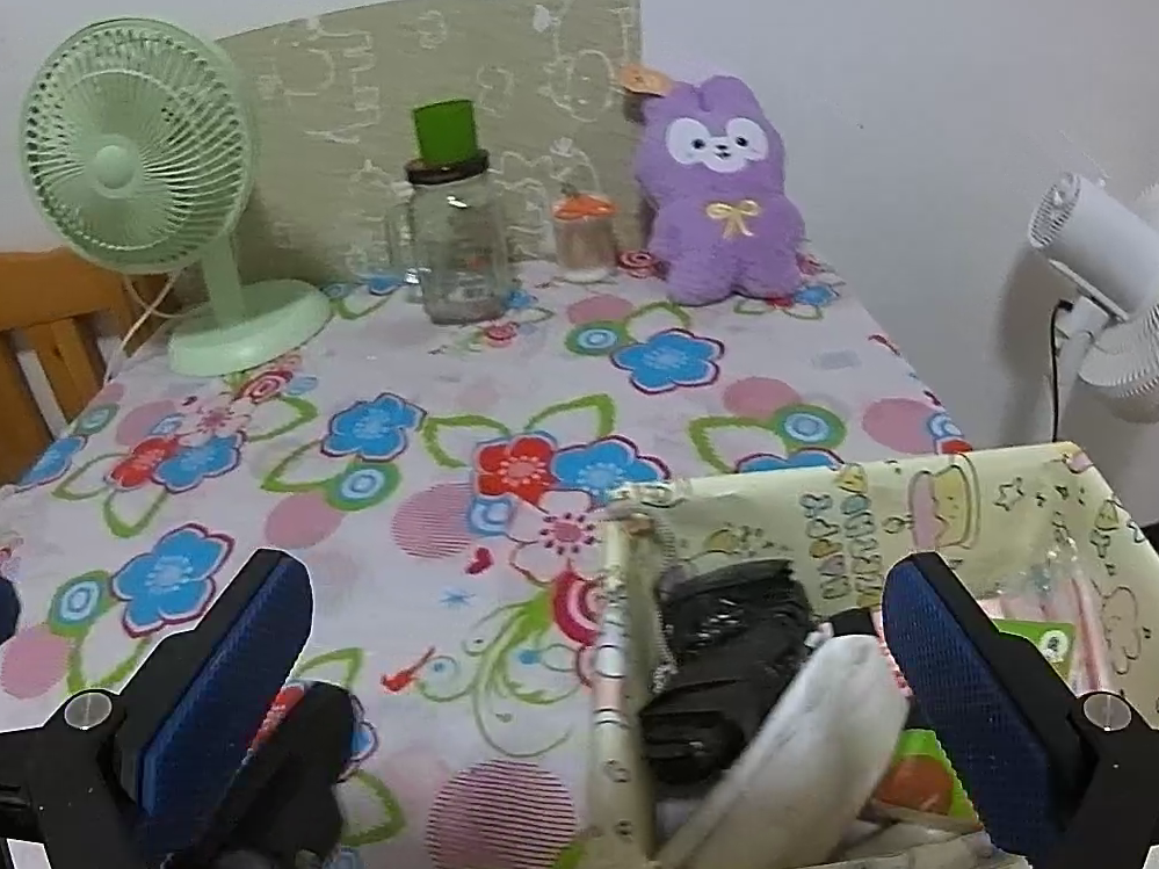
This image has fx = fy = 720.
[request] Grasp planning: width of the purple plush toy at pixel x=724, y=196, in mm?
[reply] 126mm
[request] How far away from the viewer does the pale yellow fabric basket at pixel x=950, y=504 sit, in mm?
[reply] 250mm
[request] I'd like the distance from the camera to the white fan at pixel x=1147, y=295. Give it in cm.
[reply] 57.1cm
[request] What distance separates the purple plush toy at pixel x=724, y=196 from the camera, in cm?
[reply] 58.9cm
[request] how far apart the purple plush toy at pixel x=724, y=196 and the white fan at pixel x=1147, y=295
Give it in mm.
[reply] 464mm
